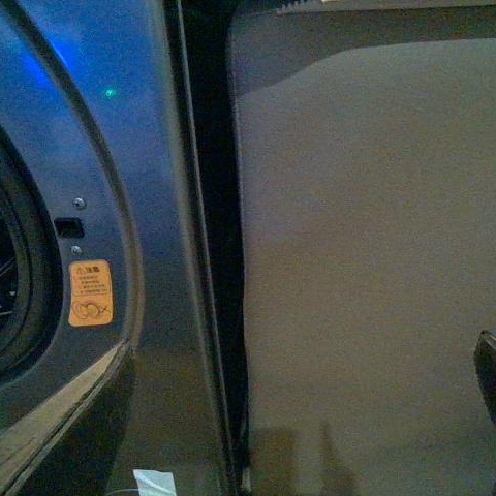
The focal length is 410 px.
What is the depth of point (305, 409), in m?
0.389
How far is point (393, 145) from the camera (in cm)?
25.7
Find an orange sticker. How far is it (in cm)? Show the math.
Pixel: (91, 292)
Edge pixels: (70, 293), (113, 293)
Span in the image = 113 - 70 = 43 px
Real span ≈ 3.5 cm
Distance = focal length × real span / span in the image = 410 × 3.5 / 43 = 33.4 cm
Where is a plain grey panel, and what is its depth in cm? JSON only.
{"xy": [406, 259], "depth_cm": 29.8}
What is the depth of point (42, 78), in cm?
22.9
